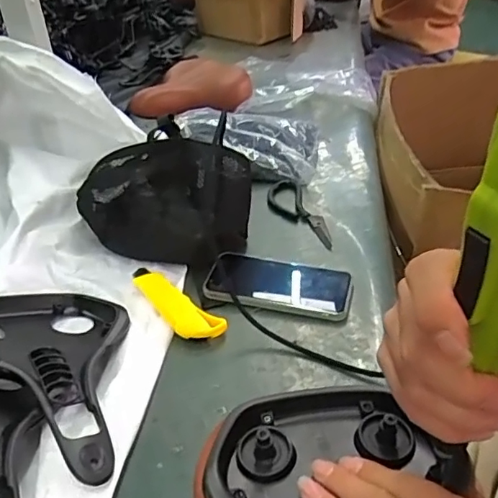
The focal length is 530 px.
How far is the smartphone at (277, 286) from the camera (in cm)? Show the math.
Edge pixels: (206, 276), (351, 300)
Actual size across the line of sight ≈ 16.9 cm
Size in pixels = √((351 − 206)² + (300 − 276)²) = 147 px
Depth = focal length × actual size ÷ size in pixels = 530 × 16.9 ÷ 147 = 60.9 cm
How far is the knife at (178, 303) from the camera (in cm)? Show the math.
Edge pixels: (134, 273), (221, 335)
Actual size across the line of sight ≈ 11.9 cm
Size in pixels = √((221 − 134)² + (335 − 273)²) = 107 px
Depth = focal length × actual size ÷ size in pixels = 530 × 11.9 ÷ 107 = 58.9 cm
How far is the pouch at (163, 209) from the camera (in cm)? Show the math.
Edge pixels: (76, 199), (251, 198)
Actual size across the line of sight ≈ 21.8 cm
Size in pixels = √((251 − 76)² + (199 − 198)²) = 175 px
Depth = focal length × actual size ÷ size in pixels = 530 × 21.8 ÷ 175 = 66.0 cm
